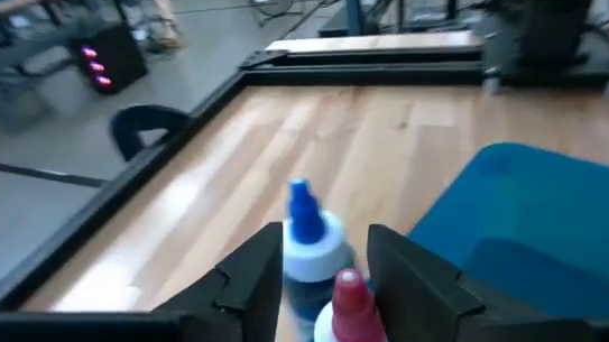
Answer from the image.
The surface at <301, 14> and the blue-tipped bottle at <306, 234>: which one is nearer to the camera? Looking at the surface at <301, 14> and the blue-tipped bottle at <306, 234>, the camera sits closer to the blue-tipped bottle at <306, 234>.
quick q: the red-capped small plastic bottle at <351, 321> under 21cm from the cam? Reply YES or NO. YES
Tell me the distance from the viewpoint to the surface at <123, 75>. In this image, the depth of the surface at <123, 75> is roughly 312.8cm.
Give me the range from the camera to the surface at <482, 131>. The surface at <482, 131> is at a depth of 33.7cm.
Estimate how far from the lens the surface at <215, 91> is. The surface at <215, 91> lies at roughly 47.7cm from the camera.
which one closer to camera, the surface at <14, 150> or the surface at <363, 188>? Of the surface at <363, 188> and the surface at <14, 150>, the one nearer the lens is the surface at <363, 188>.
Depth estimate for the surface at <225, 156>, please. The surface at <225, 156> lies at roughly 37.5cm from the camera.
